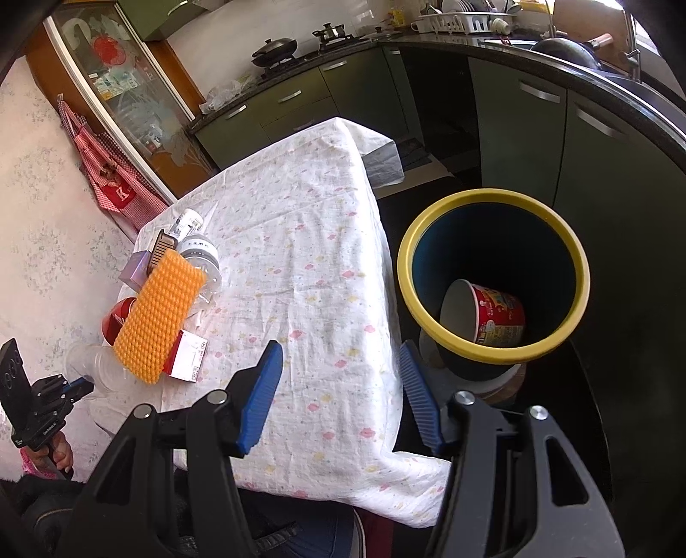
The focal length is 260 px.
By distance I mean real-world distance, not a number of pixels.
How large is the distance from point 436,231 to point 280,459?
0.32m

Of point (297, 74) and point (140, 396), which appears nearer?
point (140, 396)

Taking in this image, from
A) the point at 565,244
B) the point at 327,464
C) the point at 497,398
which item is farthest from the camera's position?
the point at 497,398

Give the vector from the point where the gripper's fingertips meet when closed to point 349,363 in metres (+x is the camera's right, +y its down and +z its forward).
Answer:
(0.006, 0.029, 0.075)

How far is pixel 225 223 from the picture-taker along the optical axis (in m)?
0.42

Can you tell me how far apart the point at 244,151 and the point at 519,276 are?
170.0cm

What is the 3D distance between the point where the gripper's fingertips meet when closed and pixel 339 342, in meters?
0.09

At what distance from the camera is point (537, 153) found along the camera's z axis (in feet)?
1.61

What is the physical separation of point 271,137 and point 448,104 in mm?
1102

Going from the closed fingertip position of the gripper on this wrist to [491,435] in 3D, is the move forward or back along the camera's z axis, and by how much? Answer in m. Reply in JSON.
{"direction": "back", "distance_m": 0.073}

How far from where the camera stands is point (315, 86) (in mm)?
1247

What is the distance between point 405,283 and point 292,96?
5.038 ft

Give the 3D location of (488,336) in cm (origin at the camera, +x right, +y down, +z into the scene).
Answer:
(20.8, 7.7, 32.3)

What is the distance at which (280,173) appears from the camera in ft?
1.45

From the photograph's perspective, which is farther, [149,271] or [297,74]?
[297,74]

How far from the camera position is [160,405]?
0.820 feet

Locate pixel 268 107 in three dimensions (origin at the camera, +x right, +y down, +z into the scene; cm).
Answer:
(-43.6, -105.3, 130.8)

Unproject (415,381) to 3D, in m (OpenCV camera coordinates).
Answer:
(0.029, 0.038, 0.094)

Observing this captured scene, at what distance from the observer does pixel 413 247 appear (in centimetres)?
31.0

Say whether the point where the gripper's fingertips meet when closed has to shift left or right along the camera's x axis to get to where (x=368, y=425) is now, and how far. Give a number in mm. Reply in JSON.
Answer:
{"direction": "right", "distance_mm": 20}

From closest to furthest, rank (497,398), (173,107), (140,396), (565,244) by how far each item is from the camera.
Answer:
(565,244), (140,396), (497,398), (173,107)

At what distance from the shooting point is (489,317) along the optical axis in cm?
32.7

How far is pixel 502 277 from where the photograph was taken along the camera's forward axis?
14.66 inches

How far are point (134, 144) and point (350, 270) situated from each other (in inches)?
51.72

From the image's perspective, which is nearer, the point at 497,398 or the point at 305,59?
the point at 497,398

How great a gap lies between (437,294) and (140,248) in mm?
717

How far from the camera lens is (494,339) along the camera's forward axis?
0.33 metres
